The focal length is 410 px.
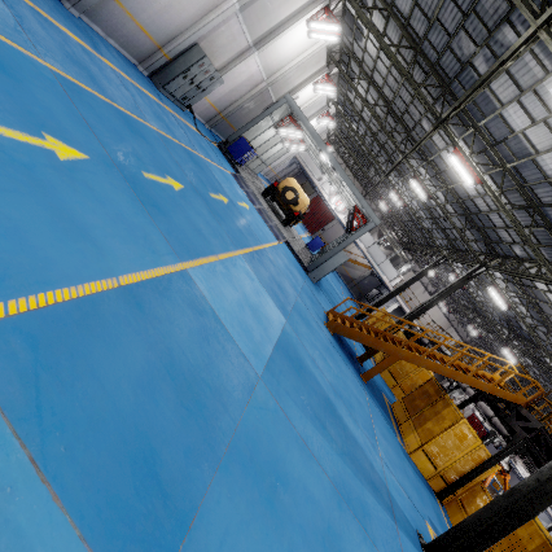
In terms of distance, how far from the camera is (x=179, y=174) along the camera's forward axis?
9.89 m

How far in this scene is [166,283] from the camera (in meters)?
5.61

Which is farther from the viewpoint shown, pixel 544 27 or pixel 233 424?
pixel 544 27

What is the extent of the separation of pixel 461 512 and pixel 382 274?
28.9m

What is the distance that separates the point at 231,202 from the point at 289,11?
29.9 ft

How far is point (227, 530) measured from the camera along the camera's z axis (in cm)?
381

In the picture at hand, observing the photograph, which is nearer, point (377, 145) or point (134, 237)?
point (134, 237)

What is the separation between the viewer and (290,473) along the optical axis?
5554mm

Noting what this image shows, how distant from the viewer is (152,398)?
3936 mm

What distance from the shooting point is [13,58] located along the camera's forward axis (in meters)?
5.51

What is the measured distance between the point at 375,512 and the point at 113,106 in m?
9.06

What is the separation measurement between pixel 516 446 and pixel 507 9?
13.2 m

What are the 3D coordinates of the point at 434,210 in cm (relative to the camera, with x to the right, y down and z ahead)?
(1137, -476, 2851)

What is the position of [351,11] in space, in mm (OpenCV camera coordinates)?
(3641, -12775, 18239)

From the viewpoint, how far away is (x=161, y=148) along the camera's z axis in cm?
985

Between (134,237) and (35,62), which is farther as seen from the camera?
(35,62)

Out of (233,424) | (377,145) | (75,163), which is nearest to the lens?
(233,424)

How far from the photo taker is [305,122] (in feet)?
65.5

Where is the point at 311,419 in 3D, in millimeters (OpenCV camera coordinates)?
(651, 2432, 7600)

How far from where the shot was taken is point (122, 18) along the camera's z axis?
11524 millimetres

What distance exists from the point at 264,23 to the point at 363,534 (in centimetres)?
1710

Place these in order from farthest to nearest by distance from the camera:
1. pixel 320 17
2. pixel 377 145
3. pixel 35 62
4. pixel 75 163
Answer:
pixel 377 145 > pixel 320 17 > pixel 35 62 > pixel 75 163

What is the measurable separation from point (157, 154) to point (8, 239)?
20.4 feet
